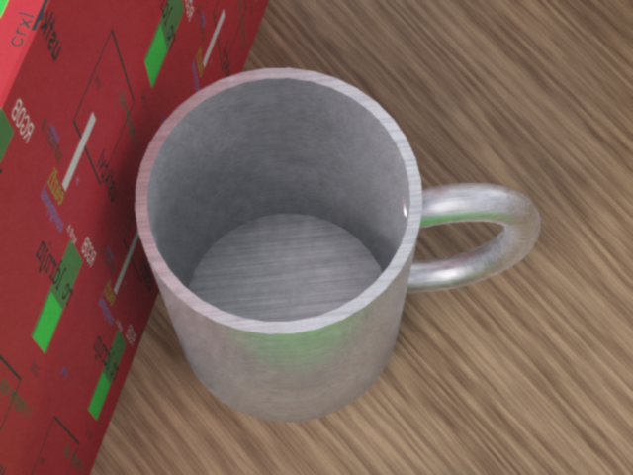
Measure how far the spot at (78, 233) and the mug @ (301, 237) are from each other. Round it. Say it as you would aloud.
twelve centimetres
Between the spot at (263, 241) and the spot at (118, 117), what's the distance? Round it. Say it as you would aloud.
eleven centimetres
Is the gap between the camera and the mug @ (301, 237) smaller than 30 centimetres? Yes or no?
no
